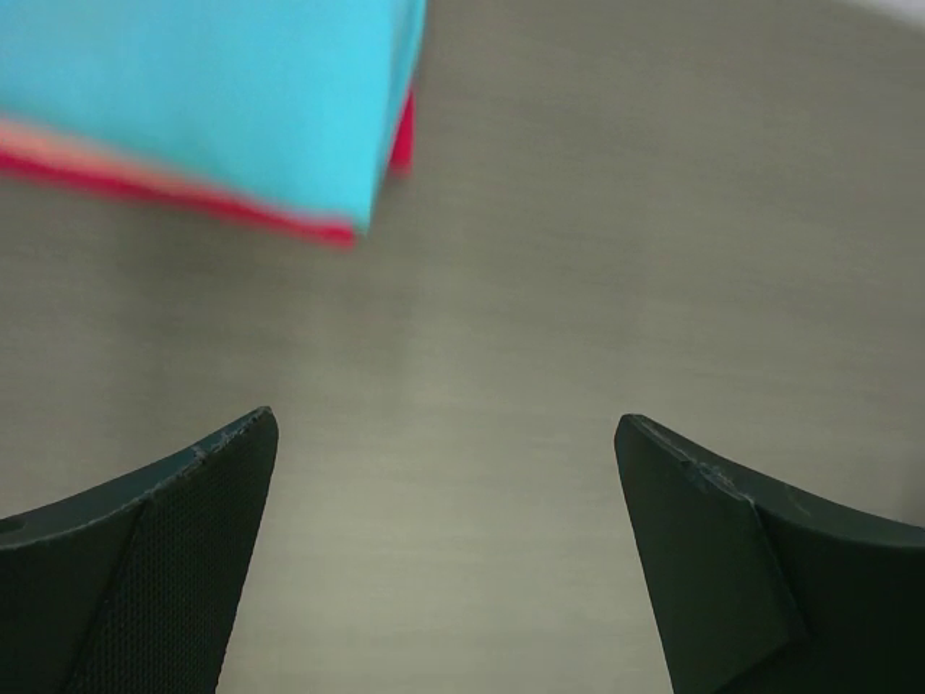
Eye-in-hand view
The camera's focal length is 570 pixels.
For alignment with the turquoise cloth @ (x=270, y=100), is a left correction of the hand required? Yes
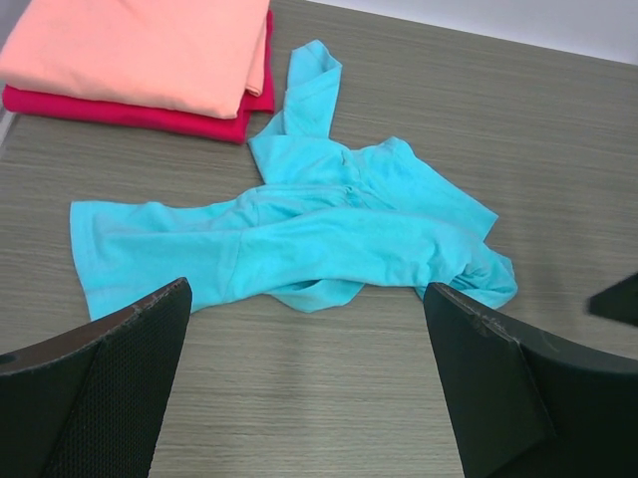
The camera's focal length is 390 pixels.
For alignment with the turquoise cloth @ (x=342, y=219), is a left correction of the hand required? No
